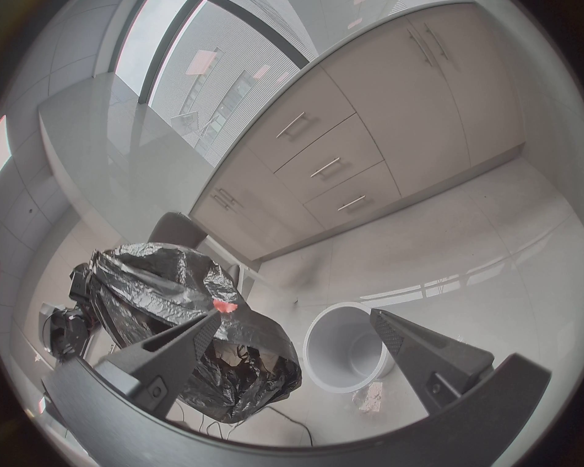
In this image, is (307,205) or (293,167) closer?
(293,167)

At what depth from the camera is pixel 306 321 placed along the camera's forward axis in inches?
29.19

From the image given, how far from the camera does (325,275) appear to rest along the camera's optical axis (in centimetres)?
86.1

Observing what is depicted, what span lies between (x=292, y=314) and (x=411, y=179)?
906 millimetres

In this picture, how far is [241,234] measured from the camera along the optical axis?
1.154 meters

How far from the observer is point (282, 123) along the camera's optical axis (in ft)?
1.811

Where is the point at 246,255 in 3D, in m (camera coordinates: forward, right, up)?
(1.353, -0.397, -0.189)

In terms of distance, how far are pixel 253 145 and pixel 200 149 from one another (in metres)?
1.053

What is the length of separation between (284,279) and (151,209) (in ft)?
3.611

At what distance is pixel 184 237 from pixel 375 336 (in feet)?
2.730

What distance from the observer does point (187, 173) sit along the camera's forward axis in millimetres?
1181

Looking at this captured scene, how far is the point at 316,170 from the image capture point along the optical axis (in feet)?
2.209

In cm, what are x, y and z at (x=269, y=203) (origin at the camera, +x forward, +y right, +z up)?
(87.9, -12.9, 17.0)

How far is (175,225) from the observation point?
558 mm

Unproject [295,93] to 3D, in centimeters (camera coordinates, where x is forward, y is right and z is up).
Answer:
(45.9, 1.2, 50.6)

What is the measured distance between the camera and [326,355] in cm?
41.5

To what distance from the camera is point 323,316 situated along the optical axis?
0.420 metres

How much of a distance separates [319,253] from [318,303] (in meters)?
0.344

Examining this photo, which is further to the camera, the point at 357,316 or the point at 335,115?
the point at 335,115

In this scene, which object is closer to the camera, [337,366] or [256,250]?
[337,366]

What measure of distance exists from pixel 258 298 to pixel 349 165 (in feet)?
3.546

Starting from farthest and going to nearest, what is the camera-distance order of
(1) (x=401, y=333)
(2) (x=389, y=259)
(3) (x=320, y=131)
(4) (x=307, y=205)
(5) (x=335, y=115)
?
(4) (x=307, y=205) > (2) (x=389, y=259) > (3) (x=320, y=131) > (5) (x=335, y=115) > (1) (x=401, y=333)

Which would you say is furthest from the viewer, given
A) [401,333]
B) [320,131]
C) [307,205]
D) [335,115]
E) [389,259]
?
[307,205]
